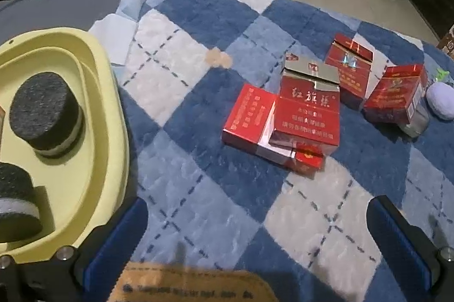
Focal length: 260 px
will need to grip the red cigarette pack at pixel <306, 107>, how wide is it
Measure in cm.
That'd be about 5.3cm.
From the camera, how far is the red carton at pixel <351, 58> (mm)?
I'd say 281mm.
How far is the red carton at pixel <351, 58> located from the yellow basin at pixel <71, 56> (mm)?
Approximately 304mm.
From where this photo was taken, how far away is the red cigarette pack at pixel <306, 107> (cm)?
Estimated at 20.7cm.
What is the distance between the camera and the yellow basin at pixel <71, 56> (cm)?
20.6cm, roughly.
